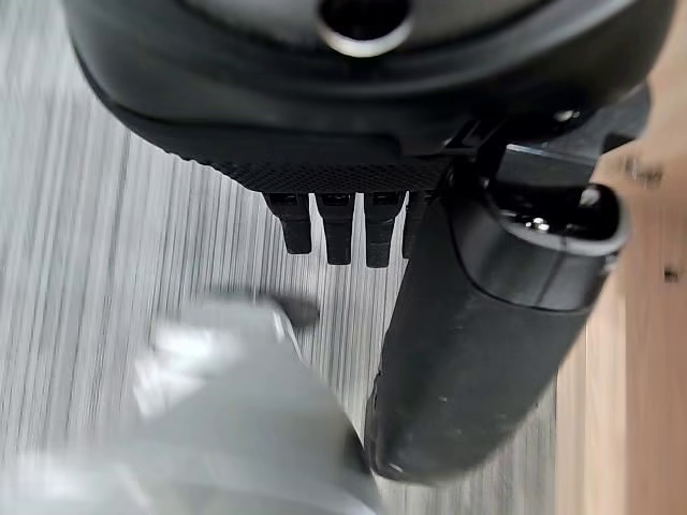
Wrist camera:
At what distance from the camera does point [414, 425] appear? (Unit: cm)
7.9 centimetres

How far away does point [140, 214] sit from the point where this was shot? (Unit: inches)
20.0 inches

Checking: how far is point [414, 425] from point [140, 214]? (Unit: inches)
22.4 inches

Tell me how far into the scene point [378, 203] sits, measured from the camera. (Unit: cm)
11.3 centimetres

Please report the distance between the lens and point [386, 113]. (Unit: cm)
5.2 centimetres

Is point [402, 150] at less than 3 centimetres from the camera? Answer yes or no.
No

